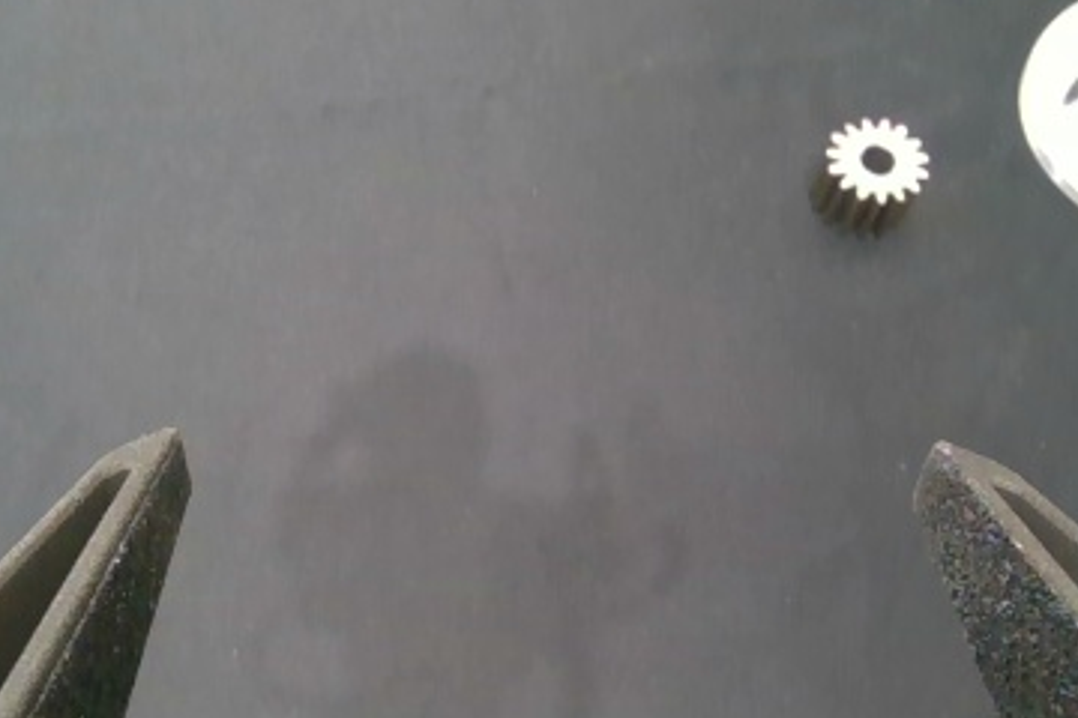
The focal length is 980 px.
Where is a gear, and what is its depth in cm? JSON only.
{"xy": [869, 178], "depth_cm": 40.7}
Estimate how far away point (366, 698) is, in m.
0.366
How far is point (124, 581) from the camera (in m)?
0.102
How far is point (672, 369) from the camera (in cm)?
40.8
